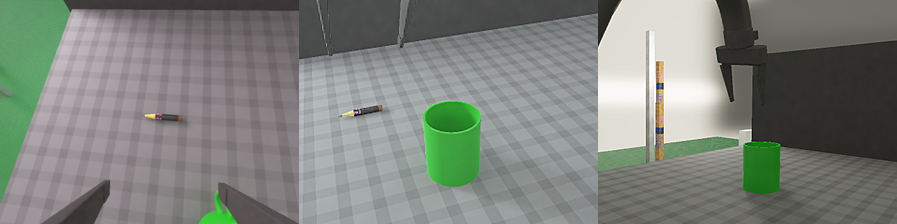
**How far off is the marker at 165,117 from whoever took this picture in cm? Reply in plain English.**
From where the picture was taken, the marker at 165,117 is about 36.8 cm away.

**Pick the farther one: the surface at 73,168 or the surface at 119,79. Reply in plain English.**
Of the pair the surface at 73,168 and the surface at 119,79, the one farther out is the surface at 119,79.

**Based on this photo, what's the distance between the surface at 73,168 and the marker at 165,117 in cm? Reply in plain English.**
The surface at 73,168 and the marker at 165,117 are 21.4 cm apart.

